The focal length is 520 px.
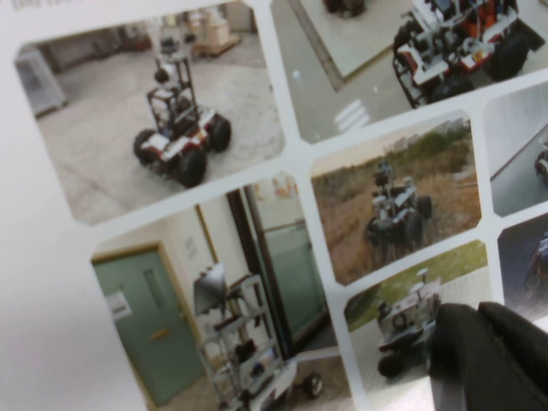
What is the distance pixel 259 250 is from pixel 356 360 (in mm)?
36

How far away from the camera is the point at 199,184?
94 millimetres

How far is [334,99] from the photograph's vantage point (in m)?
0.103

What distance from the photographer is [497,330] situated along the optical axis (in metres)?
0.097

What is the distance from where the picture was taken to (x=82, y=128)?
3.39 inches

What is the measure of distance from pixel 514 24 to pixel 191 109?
76 mm

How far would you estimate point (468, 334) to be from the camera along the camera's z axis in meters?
0.094

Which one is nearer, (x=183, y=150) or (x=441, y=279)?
(x=183, y=150)

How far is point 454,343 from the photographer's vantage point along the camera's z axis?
0.314 feet

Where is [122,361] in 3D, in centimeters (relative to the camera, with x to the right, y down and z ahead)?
(-2.6, 2.6, 9.1)

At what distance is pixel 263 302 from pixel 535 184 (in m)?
0.075

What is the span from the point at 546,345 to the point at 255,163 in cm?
6.1

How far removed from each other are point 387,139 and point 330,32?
25 mm

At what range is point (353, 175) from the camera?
4.21 inches

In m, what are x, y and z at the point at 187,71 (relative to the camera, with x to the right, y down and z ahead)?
(-0.015, -0.025, 0.092)

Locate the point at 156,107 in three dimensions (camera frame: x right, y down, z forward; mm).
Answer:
(-20, -18, 90)

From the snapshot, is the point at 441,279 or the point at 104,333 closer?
the point at 104,333

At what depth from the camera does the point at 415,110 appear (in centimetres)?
11.0

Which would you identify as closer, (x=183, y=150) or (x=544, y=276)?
(x=183, y=150)

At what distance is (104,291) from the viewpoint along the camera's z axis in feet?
0.292

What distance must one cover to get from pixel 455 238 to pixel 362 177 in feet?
0.101
